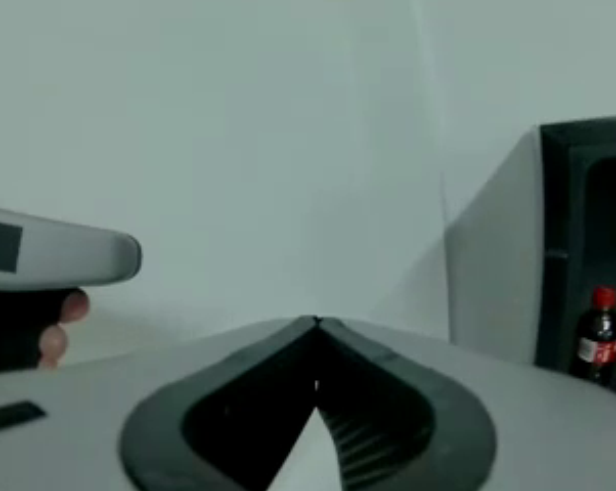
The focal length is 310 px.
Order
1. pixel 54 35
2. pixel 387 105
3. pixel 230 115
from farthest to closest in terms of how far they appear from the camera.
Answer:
1. pixel 387 105
2. pixel 230 115
3. pixel 54 35

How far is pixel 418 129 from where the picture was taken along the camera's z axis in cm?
53.5

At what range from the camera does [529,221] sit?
1.722 feet

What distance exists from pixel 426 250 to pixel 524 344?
1.079ft

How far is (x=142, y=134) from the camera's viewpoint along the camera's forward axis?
11.97 inches

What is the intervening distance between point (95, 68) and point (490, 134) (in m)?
0.629

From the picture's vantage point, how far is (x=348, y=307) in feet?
2.052

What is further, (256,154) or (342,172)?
(342,172)

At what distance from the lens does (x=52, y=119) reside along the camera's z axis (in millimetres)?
234

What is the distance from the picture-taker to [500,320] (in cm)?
62.7

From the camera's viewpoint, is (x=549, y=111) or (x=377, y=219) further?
(x=377, y=219)

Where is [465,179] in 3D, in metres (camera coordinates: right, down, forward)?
(0.318, -0.124, 0.566)

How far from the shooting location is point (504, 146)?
1.634 ft

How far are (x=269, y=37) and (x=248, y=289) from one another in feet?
1.258

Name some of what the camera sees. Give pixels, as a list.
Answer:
- red label (606,350)

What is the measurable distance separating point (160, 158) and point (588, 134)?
42.0 cm

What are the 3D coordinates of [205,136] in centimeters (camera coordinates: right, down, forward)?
(-13.1, -13.4, 36.2)

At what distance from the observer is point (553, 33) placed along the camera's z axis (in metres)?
0.363
